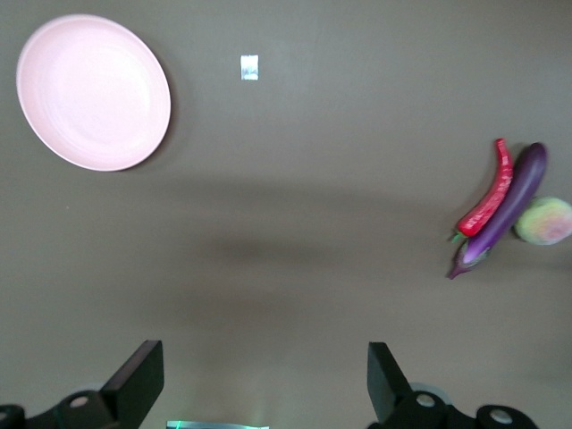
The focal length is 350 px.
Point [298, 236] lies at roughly 22.3 inches from the camera.
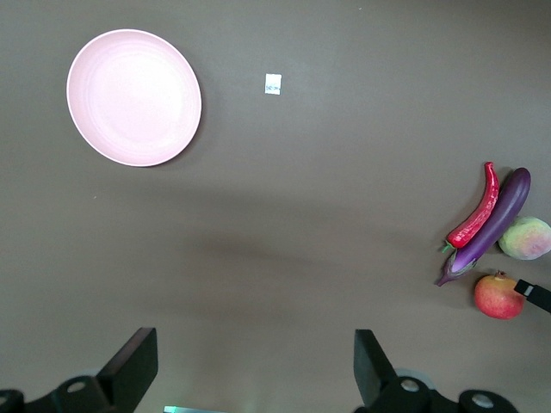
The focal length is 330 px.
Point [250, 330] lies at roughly 25.0 inches from the camera.
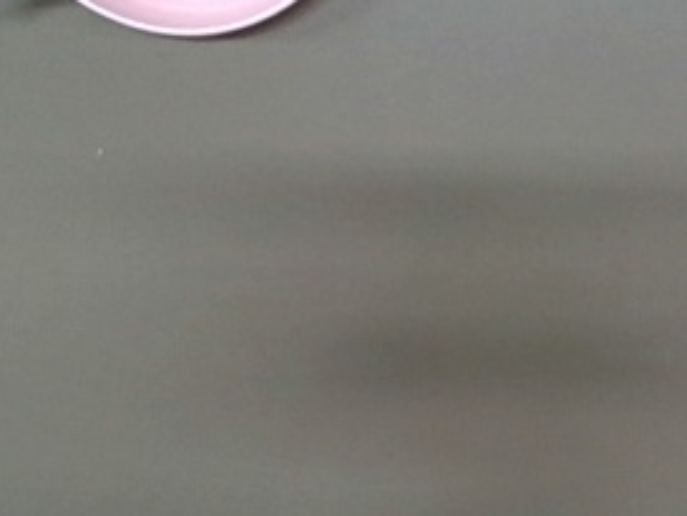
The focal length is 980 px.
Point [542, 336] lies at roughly 22.2 inches from the camera.
